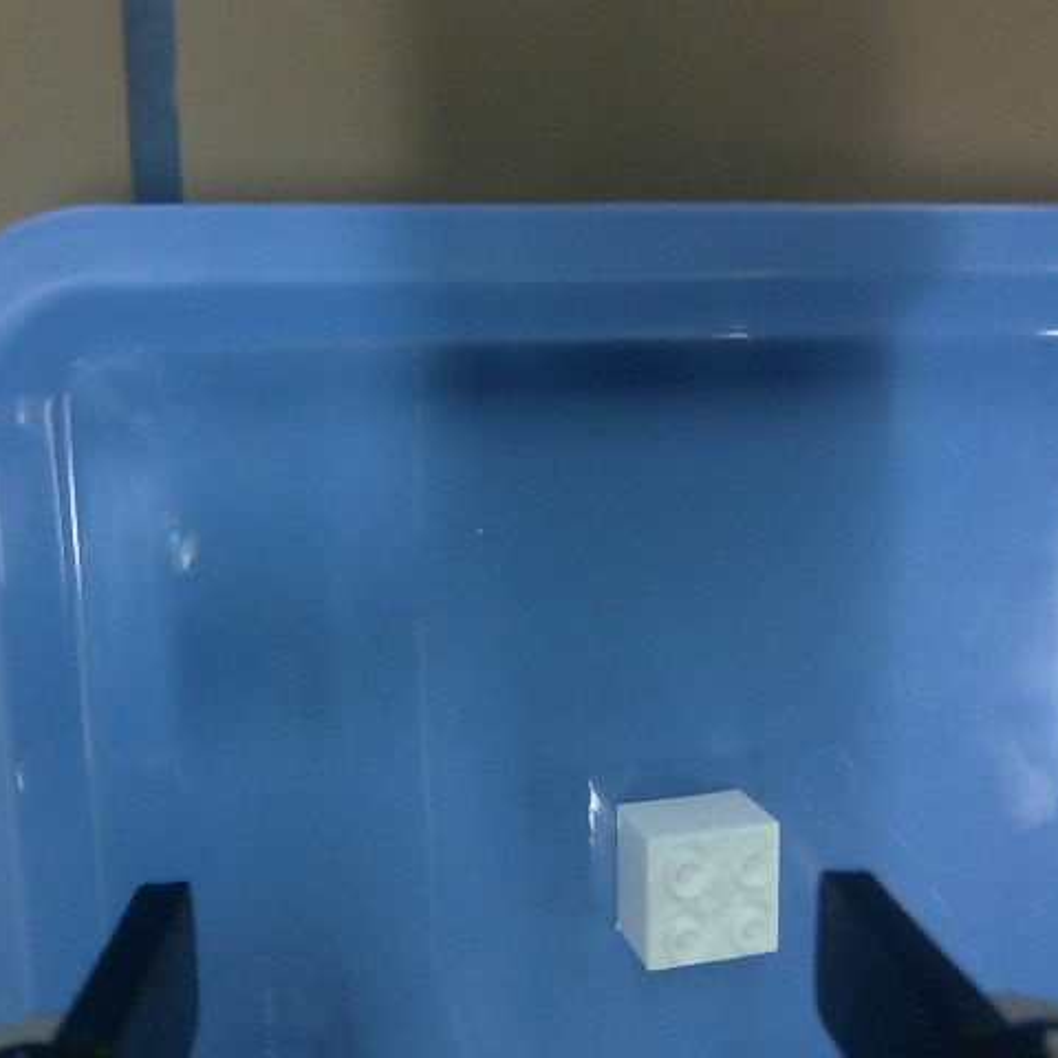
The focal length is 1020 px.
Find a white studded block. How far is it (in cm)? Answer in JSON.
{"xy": [699, 858], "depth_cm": 22.7}
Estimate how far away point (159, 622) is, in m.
0.215
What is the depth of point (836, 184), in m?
0.235
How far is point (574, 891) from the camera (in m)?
0.242
